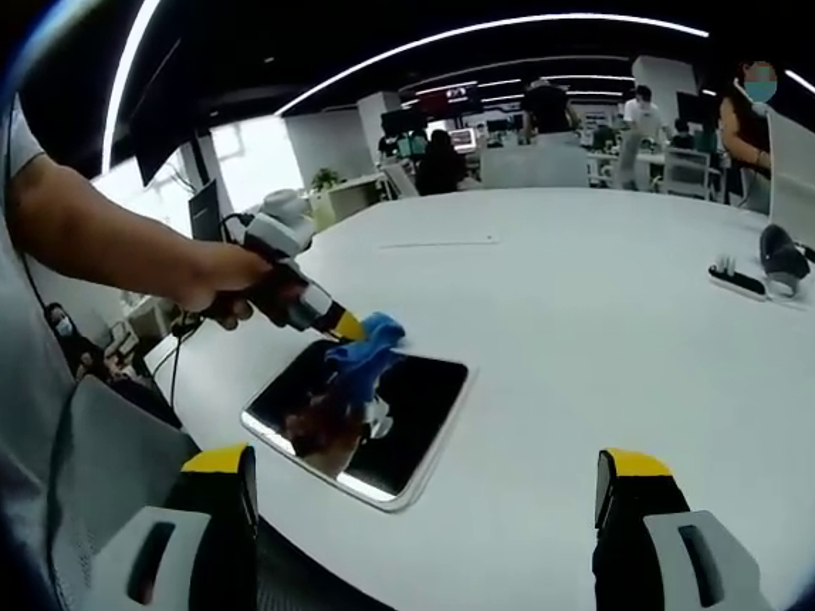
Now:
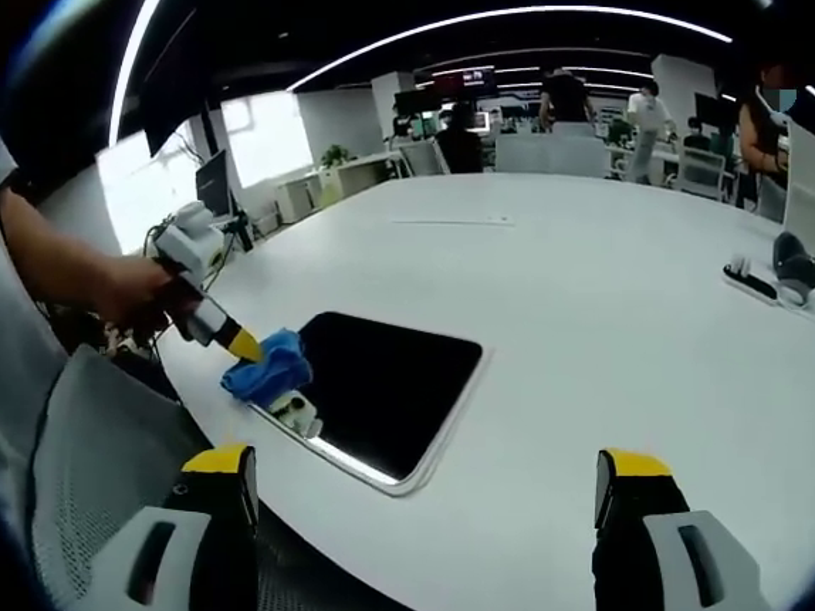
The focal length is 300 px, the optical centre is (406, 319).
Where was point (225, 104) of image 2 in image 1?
[214, 130]
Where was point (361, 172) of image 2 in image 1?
[351, 194]
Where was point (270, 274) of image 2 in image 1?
hidden
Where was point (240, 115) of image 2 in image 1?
[230, 141]
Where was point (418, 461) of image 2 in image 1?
[409, 477]
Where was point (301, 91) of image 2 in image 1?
[289, 115]
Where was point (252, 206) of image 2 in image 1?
hidden
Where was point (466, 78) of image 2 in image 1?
[450, 95]
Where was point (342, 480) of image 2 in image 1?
[340, 499]
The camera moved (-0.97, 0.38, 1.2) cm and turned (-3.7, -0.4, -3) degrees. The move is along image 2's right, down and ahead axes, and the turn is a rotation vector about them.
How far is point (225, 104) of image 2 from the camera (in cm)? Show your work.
In image 1: (214, 130)
Lens distortion: too large to triangulate
Estimated depth ≈ 310.4 cm
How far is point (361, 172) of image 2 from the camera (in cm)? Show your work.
In image 1: (351, 194)
Lens distortion: too large to triangulate
Estimated depth ≈ 363.7 cm
